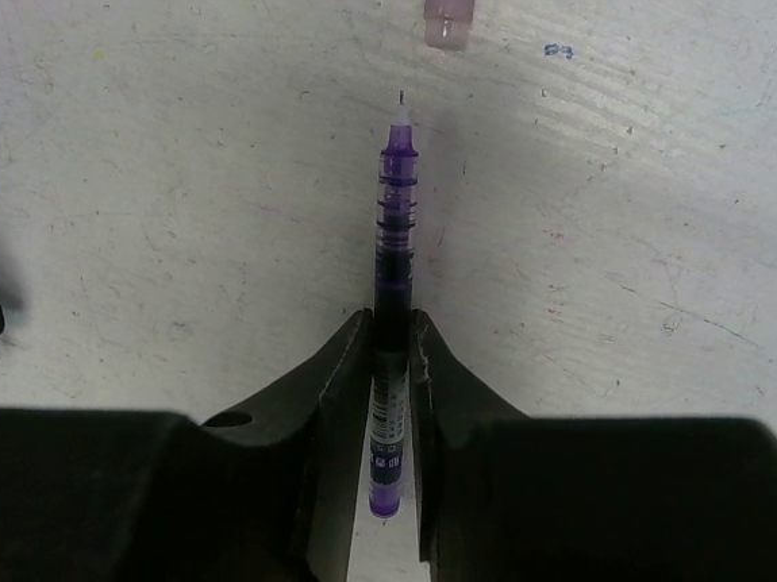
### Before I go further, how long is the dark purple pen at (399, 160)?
0.123 meters

